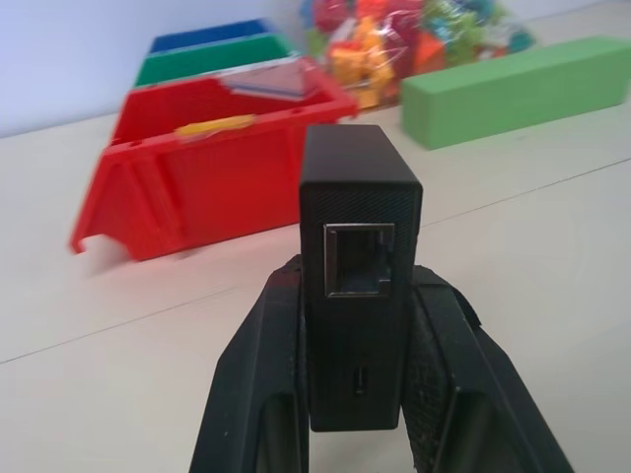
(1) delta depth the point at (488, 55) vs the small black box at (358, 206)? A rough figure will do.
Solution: About 35 cm further away.
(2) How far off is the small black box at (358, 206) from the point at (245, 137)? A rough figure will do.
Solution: About 19 cm, straight-line.
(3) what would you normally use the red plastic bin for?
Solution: storing and sorting small items
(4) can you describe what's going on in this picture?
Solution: a dark gripper is holding a black rectangular block with a small square opening over a pale surface. behind it, out of focus, are red, green and blue plastic bins, a long green block and some clear bags of colourful pieces.
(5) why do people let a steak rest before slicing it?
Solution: resting helps the meat hold on to its juices so less runs out when you cut it.
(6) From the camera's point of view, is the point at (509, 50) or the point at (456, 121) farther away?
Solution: Looks like the point at (509, 50).
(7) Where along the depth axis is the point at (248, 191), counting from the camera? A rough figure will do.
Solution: The point at (248, 191) sits about 26 cm away.
